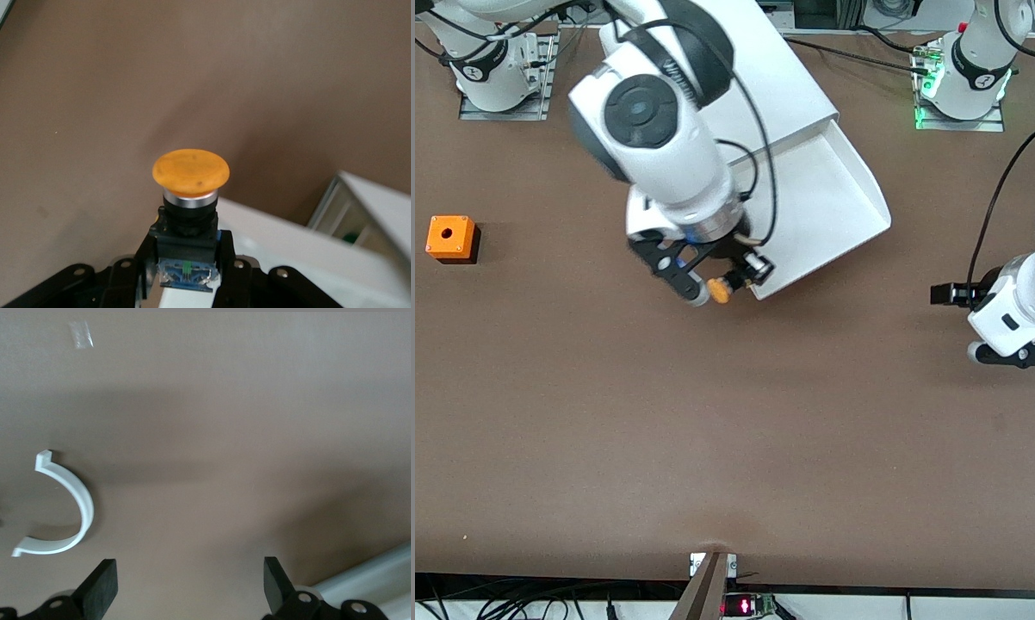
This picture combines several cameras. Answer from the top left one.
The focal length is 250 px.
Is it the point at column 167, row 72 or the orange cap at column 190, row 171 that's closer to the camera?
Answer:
The orange cap at column 190, row 171
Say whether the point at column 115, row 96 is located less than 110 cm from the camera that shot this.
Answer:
Yes
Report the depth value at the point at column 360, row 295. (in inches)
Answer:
8.5 in
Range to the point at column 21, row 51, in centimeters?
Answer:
47.3 cm
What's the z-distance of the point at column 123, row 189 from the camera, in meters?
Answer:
0.529 m
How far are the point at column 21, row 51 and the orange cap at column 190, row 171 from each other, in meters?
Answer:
0.532 m
